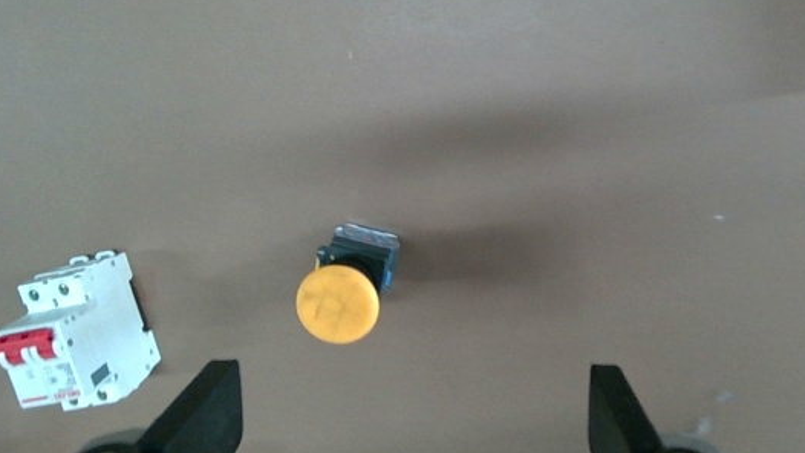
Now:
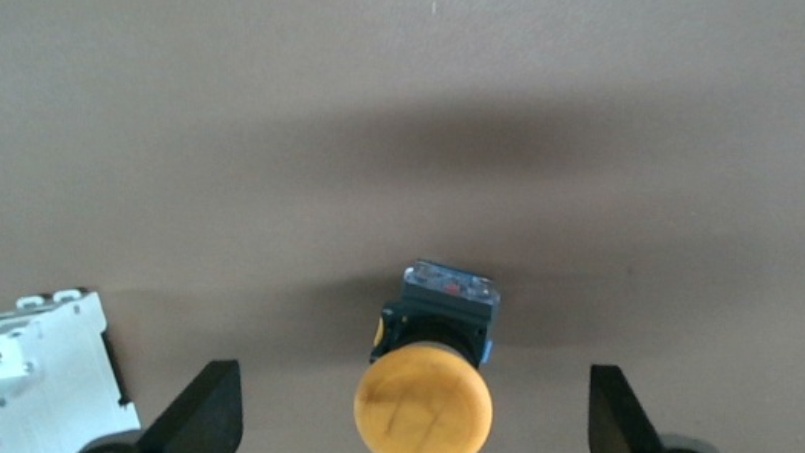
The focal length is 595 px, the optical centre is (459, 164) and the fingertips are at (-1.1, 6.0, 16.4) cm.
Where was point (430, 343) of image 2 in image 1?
[341, 265]
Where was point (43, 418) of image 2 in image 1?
[97, 332]
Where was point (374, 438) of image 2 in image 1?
[308, 321]
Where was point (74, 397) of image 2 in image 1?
[114, 321]
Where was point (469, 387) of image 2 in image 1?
[362, 288]
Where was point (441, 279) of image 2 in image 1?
[360, 234]
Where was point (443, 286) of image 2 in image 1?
[360, 238]
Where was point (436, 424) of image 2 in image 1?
[345, 310]
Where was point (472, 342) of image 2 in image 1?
[374, 269]
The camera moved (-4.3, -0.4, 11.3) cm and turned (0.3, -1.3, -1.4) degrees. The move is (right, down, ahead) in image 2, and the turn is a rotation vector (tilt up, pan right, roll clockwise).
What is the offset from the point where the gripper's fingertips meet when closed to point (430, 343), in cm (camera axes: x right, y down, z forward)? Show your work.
Same point in image 1: (341, 265)
Lens distortion: small
With the camera's turn undone = (341, 265) rotated by (-0.3, 1.3, 1.4) degrees = (352, 265)
Parallax in x = 352 - 430 = -78 px
Pixels from centre = 352 - 459 = -107 px
Depth = (focal length × move right - pixels from centre × move ahead) / parallax = (595 × (-4.3) - (-107) × 11.3) / (-78) = (-2558.5 - (-1209.1)) / (-78) = -1349.4 / (-78) = 17.3 cm
Right of the camera = (x - centre x) × depth / focal length = (430 - 459) × 17.3 / 595 = -0.8 cm
Down from the camera = (y - centre y) × depth / focal length = (343 - 164) × 17.3 / 595 = 5.2 cm
From the fingertips = (right, down, depth) - fingertips = (-0.8, 5.2, 17.3) - (-1.1, 6.0, 16.4) = (0.3, -0.8, 0.9) cm
Would the fingertips close on that exact spot? maybe
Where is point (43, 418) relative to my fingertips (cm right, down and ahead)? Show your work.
Same point in image 1: (97, 332)
Lens distortion: small
With the camera's turn undone = (97, 332) rotated by (-0.3, 1.3, 1.4) degrees = (111, 324)
Parallax in y = 324 - 418 = -94 px
Pixels from centre = 324 - 164 = 160 px
Depth = (focal length × move down - pixels from centre × move ahead) / parallax = (595 × (-0.4) - 160 × 11.3) / (-94) = (-238 - 1808) / (-94) = -2046 / (-94) = 21.8 cm
Right of the camera ≈ -15.5 cm
Down from the camera ≈ 9.4 cm
From the fingertips = (right, down, depth) - fingertips = (-15.5, 9.4, 21.8) - (-1.1, 6.0, 16.4) = (-14.4, 3.4, 5.4) cm
Would the fingertips close on that exact spot? no
